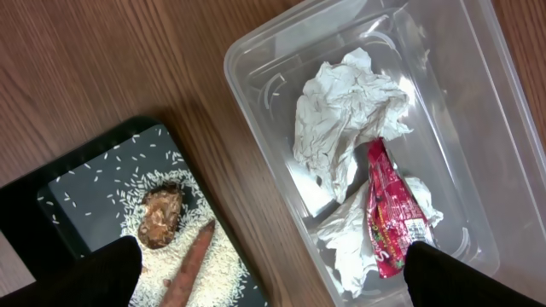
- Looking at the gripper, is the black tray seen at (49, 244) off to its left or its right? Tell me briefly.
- Left for the black tray.
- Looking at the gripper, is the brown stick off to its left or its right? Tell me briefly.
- Left for the brown stick.
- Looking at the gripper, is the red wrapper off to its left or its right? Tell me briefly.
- Right for the red wrapper.
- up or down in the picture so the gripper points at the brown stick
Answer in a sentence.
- That's a move down.
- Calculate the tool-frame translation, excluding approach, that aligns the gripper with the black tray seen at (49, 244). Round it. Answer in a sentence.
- Go 24 cm to the left and 15 cm down.
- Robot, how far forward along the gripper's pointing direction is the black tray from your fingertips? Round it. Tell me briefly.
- 15 cm more.
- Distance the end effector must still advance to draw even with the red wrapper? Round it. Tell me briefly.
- Approx. 15 cm.
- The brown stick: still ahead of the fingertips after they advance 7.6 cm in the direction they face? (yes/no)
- yes
